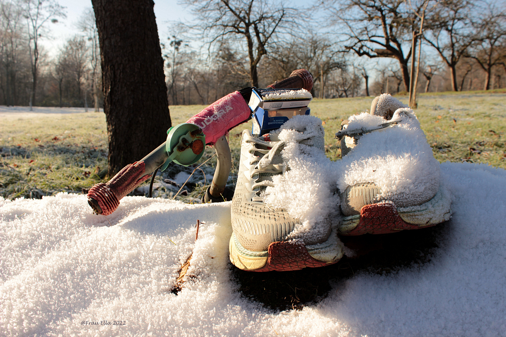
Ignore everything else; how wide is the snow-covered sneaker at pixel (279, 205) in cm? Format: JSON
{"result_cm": 10.8}
